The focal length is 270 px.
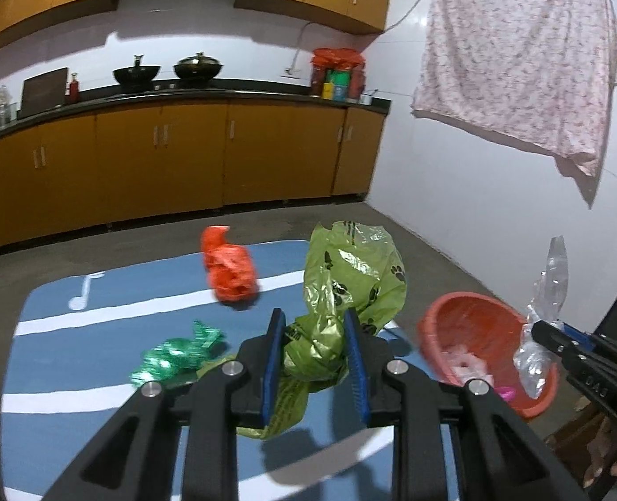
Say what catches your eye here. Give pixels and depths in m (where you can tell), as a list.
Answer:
- green bag [347, 289]: 0.129 m
- mat [51, 360]

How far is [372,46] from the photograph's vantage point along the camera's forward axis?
175.8 cm

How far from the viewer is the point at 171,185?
1401 mm

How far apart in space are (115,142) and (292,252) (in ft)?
4.28

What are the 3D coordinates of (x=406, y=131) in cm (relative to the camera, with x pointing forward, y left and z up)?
(171.5, -69.1, 84.9)

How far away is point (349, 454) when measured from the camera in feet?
0.67

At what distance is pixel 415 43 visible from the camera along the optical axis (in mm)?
1412

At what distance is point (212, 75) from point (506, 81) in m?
1.73

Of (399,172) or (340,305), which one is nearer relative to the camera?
(340,305)

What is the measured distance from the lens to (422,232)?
1.77 m

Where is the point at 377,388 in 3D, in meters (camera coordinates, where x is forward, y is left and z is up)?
(0.068, -0.019, -0.039)

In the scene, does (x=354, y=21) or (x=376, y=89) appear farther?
(x=376, y=89)

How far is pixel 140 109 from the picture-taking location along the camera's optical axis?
42.56 inches

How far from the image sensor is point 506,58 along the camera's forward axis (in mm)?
894

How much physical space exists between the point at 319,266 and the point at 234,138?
1.52 meters

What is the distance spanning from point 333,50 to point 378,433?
2.40 m

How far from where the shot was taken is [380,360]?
80 millimetres

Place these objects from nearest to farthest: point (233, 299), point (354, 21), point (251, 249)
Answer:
point (233, 299) < point (251, 249) < point (354, 21)
